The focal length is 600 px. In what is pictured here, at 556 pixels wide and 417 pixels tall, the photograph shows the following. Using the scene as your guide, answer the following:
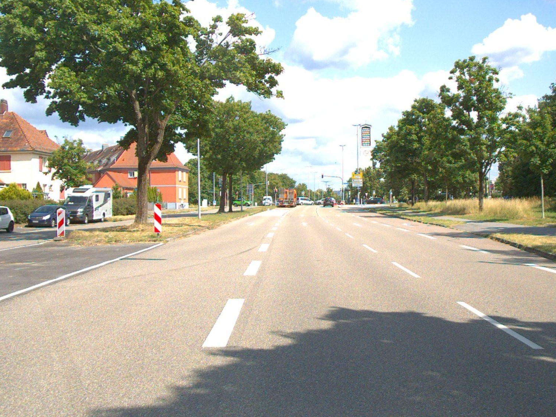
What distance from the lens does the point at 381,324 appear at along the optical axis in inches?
290

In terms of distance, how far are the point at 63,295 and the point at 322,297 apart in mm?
4076

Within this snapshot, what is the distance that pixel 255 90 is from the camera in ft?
96.9

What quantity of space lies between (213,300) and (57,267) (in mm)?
6120

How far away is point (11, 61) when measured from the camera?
28061 millimetres

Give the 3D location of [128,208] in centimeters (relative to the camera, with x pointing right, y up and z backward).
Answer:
(-1606, 3, -6506)

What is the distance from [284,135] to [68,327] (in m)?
59.1

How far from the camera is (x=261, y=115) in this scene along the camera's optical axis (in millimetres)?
61226

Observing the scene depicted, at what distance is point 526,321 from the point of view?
7695 mm

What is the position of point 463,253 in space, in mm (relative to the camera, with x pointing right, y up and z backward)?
(5403, -1255, -17205)

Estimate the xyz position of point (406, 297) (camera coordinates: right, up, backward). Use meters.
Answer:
(2.05, -1.35, -9.47)

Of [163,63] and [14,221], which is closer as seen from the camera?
[163,63]

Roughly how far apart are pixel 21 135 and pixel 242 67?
39356mm

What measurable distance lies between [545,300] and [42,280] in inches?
348

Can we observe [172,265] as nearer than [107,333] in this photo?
No

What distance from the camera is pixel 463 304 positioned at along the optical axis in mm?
8821

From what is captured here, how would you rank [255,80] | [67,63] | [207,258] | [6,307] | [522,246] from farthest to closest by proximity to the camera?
[255,80]
[67,63]
[522,246]
[207,258]
[6,307]

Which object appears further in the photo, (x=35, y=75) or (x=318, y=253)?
(x=35, y=75)

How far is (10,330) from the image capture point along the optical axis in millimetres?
7113

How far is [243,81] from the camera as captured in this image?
26487 millimetres

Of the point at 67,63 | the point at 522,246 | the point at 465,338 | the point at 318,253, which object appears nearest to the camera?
the point at 465,338

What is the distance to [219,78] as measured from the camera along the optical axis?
94.8 feet

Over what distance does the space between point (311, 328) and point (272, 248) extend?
1177cm
